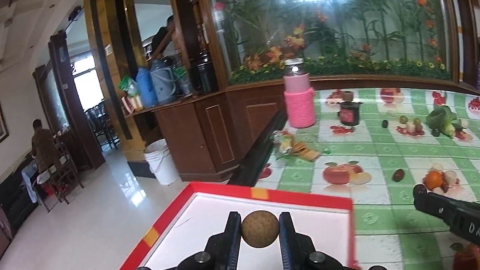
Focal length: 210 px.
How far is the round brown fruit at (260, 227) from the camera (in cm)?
11.6
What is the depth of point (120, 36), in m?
1.353
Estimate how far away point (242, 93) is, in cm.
141.1
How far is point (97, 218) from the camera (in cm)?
153.6
